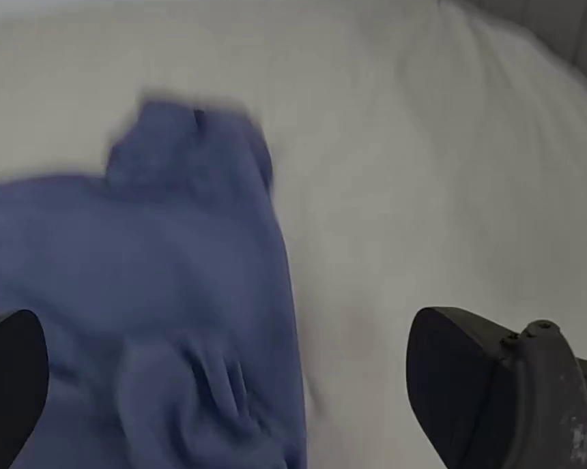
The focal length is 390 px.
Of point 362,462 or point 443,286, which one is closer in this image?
point 362,462

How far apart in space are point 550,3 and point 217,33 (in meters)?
0.612

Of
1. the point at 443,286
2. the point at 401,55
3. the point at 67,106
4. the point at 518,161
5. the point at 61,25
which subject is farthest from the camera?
the point at 61,25

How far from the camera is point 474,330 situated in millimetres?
83

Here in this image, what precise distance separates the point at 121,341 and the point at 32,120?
0.363m

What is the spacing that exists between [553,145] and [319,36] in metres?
0.421

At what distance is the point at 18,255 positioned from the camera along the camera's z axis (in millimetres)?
297

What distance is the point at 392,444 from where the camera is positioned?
250 millimetres

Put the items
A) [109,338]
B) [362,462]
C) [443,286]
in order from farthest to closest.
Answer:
[443,286] > [109,338] > [362,462]

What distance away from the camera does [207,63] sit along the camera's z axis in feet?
1.768

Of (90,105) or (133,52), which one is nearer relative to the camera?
(90,105)

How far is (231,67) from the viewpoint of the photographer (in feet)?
1.751

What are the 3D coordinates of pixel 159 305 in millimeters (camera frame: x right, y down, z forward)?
(-99, 57, 285)

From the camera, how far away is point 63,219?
321 mm

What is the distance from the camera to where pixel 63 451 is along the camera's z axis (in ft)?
0.697

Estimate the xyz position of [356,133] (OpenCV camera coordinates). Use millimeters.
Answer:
(76, -116, 442)

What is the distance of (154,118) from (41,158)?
154 millimetres

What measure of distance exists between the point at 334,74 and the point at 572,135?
0.350 metres

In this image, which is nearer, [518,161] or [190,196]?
[190,196]

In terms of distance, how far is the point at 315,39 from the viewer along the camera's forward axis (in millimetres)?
607

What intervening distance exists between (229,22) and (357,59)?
11.30 inches

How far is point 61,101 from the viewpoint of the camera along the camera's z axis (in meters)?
0.462

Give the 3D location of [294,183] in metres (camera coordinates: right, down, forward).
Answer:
(0.001, -0.052, 0.392)
